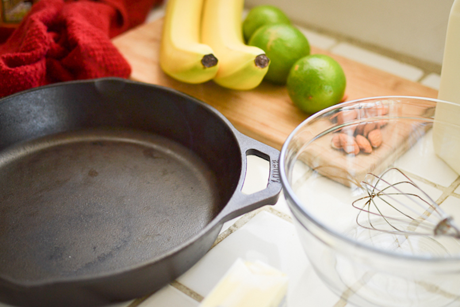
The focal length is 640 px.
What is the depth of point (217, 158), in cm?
56.4
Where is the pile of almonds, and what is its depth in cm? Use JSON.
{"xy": [359, 131], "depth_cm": 51.6}
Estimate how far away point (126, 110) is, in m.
0.611
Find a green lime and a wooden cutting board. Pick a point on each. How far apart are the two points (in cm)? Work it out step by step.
Green lime: pixel (315, 83), depth: about 58.4 cm
Wooden cutting board: pixel (262, 100), depth: about 64.4 cm
Offset across the image: about 4.7 cm
Depth offset = 64.4 - 58.4 = 6.0 cm
Distance = sqrt(offset across the image^2 + depth offset^2) = sqrt(4.7^2 + 6.0^2) = 7.6 cm
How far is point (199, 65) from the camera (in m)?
0.597
